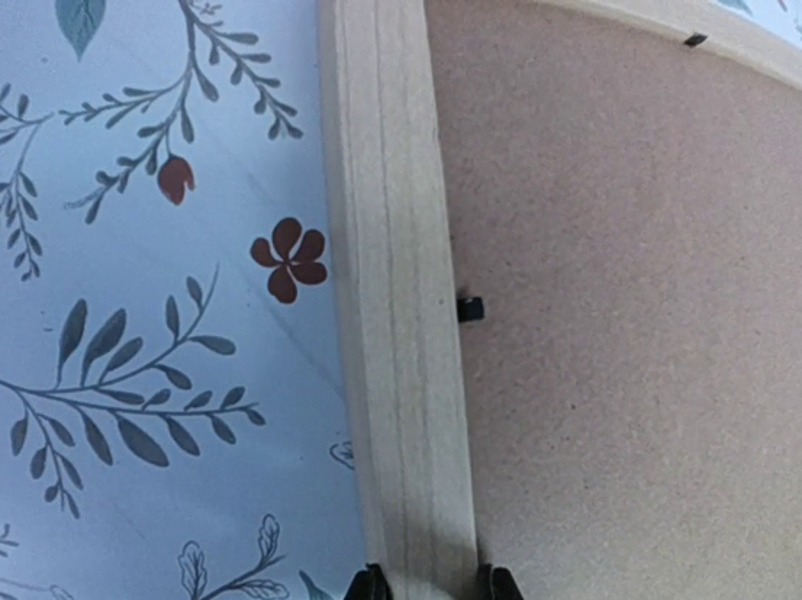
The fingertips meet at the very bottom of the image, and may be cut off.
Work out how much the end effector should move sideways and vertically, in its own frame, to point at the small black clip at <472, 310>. 9 mm right / 47 mm up.
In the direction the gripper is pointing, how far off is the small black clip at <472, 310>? 37 mm.
